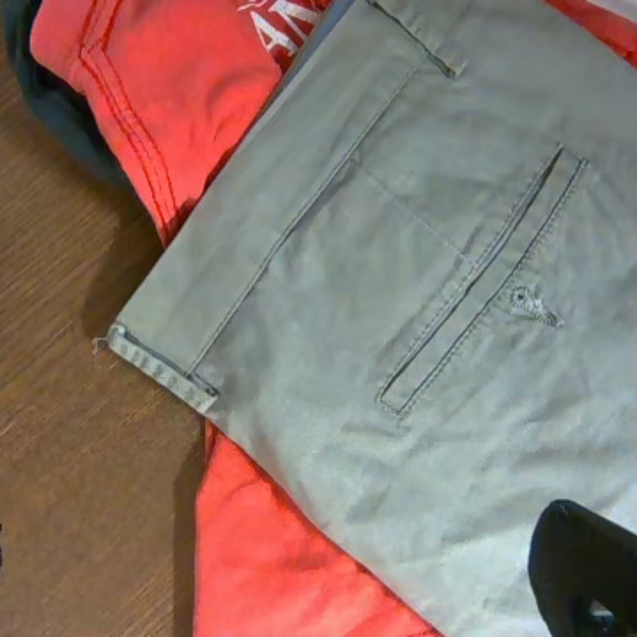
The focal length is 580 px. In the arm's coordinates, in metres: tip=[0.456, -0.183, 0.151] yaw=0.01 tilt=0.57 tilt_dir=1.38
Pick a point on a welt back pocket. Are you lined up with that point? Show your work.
Welt back pocket: pixel (471, 291)
Going straight down, the gripper lands at: (219, 443)
Offset right in the picture ≈ 0.102 m
Offset up in the picture ≈ 0.064 m
Picture right, in the arm's axes = (cos(yaw), sin(yaw)) = (cos(0.01), sin(0.01)) = (1.000, 0.010)
Picture up, in the arm's axes = (-sin(yaw), cos(yaw)) = (-0.010, 1.000)
Move = offset right × picture right + offset up × picture up = 0.102 × (1.000, 0.010) + 0.064 × (-0.010, 1.000) = (0.101, 0.065) m
Goal = tip + move = (0.456, -0.183) + (0.101, 0.065) = (0.557, -0.118) m
Distance to move = √(0.101² + 0.065²) = 0.120 m
Lined up (within 0.02 m)? 0.120 ≥ 0.02, so no
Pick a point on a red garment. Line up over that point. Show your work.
Red garment: pixel (172, 71)
Going straight down, the gripper lands at: (219, 443)
Offset right in the picture ≈ -0.023 m
Offset up in the picture ≈ 0.139 m
Picture right, in the arm's axes = (cos(yaw), sin(yaw)) = (cos(0.01), sin(0.01)) = (1.000, 0.010)
Picture up, in the arm's axes = (-sin(yaw), cos(yaw)) = (-0.010, 1.000)
Move = offset right × picture right + offset up × picture up = -0.023 × (1.000, 0.010) + 0.139 × (-0.010, 1.000) = (-0.024, 0.139) m
Goal = tip + move = (0.456, -0.183) + (-0.024, 0.139) = (0.432, -0.044) m
Distance to move = √((-0.024)² + 0.139²) = 0.141 m
Already lined up (within 0.02 m)? 0.141 ≥ 0.02, so no
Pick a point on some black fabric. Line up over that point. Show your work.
Black fabric: pixel (59, 107)
Going straight down, the gripper lands at: (219, 443)
Offset right in the picture ≈ -0.064 m
Offset up in the picture ≈ 0.126 m
Picture right, in the arm's axes = (cos(yaw), sin(yaw)) = (cos(0.01), sin(0.01)) = (1.000, 0.010)
Picture up, in the arm's axes = (-sin(yaw), cos(yaw)) = (-0.010, 1.000)
Move = offset right × picture right + offset up × picture up = -0.064 × (1.000, 0.010) + 0.126 × (-0.010, 1.000) = (-0.065, 0.125) m
Goal = tip + move = (0.456, -0.183) + (-0.065, 0.125) = (0.391, -0.058) m
Distance to move = √((-0.065)² + 0.125²) = 0.141 m
Already lined up (within 0.02 m)? 0.141 ≥ 0.02, so no
